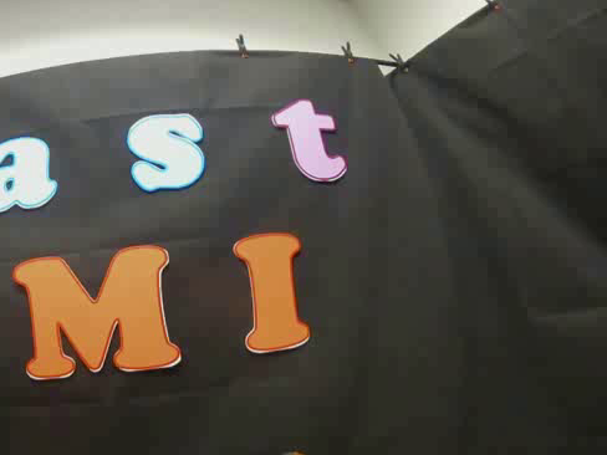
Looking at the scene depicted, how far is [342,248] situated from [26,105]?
106.6cm

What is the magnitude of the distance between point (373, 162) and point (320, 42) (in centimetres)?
73.7

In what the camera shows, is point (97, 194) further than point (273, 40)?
No

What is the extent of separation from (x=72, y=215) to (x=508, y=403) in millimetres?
1390

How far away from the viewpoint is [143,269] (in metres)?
0.93

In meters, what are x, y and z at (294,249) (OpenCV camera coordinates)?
(-0.024, 0.065, 1.076)

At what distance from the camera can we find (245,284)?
1003 mm

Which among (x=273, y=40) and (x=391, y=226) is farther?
(x=273, y=40)

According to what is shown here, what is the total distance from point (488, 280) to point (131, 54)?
1448 millimetres

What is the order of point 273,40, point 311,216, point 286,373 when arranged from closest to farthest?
point 286,373 → point 311,216 → point 273,40

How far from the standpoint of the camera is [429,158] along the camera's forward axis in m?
1.38

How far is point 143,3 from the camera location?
54.82 inches

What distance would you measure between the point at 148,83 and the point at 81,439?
3.927ft

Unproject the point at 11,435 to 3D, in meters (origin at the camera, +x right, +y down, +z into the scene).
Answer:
(-0.720, 0.599, 0.706)

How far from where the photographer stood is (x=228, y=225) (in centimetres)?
104.2

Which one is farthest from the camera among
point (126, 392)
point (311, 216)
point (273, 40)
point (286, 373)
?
point (273, 40)

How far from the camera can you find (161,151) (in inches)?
41.76

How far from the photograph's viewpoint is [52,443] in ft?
2.41

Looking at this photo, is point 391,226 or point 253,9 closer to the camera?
point 391,226

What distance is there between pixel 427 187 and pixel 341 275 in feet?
1.62

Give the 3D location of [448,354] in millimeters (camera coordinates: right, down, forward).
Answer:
(464, 406, 1140)

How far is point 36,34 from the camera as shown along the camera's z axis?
118.8 centimetres

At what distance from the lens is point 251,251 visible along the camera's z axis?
103.6 centimetres
